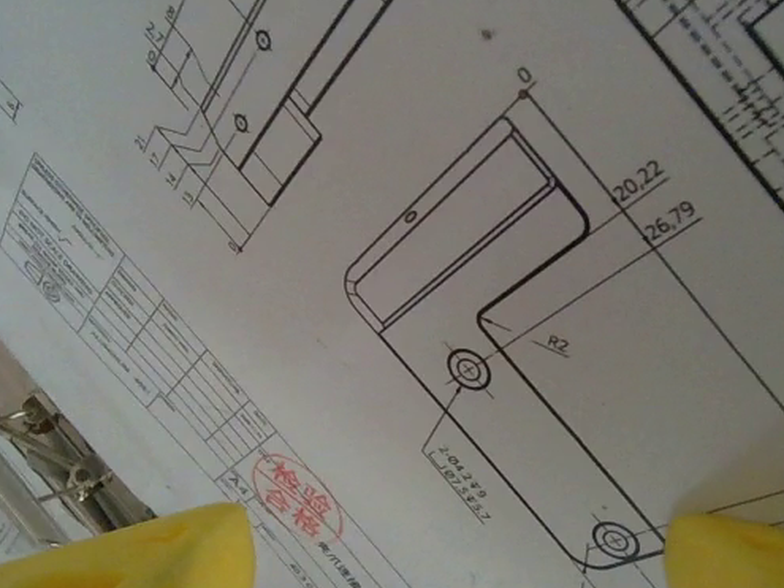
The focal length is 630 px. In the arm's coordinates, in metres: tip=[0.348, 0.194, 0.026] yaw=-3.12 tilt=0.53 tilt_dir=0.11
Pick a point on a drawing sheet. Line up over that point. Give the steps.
Drawing sheet: pixel (479, 197)
Where the gripper would land: (505, 485)
Gap right in the image ~ -0.005 m
Gap up in the image ~ 0.049 m
Image right, in the arm's axes = (cos(yaw), sin(yaw)) = (cos(-3.12), sin(-3.12)) = (-1.000, -0.022)
Image up, in the arm's axes = (-sin(yaw), cos(yaw)) = (0.022, -1.000)
Move = gap right * image right + gap up * image up = -0.005 * (-1.000, -0.022) + 0.049 * (0.022, -1.000) = (0.006, -0.049) m
Target = tip + move = (0.348, 0.194) + (0.006, -0.049) = (0.354, 0.145) m
Length of the move = sqrt(0.006**2 + (-0.049)**2) = 0.049 m
Lined up to begin with (within 0.02 m)? 0.049 >= 0.02, so no
